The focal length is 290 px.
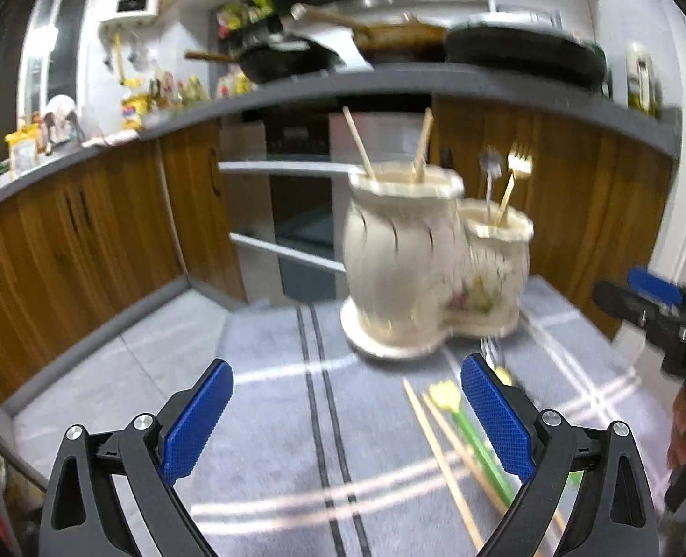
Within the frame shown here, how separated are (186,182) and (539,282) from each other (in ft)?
3.501

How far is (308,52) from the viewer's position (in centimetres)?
72.4

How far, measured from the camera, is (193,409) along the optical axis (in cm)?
7.5

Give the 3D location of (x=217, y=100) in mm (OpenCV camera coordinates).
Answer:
(-334, -470, 602)

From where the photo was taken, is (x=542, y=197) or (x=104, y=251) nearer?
(x=542, y=197)

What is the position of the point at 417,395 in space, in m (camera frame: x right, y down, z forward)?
(0.060, 0.095, 0.213)

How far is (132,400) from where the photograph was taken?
2.331 feet

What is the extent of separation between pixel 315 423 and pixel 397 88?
469 millimetres

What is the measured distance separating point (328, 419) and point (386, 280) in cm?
11.2

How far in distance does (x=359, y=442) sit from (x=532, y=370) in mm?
176

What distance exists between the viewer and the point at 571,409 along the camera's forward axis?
0.173m

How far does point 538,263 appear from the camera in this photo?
1.352 ft

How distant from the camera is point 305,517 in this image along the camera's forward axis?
0.131 meters

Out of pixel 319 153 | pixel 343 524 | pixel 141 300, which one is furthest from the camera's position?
pixel 141 300

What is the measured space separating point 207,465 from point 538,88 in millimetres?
557

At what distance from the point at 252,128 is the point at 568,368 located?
2.509 ft

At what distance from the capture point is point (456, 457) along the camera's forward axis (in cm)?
16.2

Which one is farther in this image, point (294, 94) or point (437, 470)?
point (294, 94)

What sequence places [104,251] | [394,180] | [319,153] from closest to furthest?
[394,180]
[319,153]
[104,251]

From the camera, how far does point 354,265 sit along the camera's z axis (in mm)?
209

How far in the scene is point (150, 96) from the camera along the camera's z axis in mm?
1011

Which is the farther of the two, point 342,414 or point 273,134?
point 273,134

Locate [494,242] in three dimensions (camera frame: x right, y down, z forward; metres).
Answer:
(0.118, -0.029, 0.202)
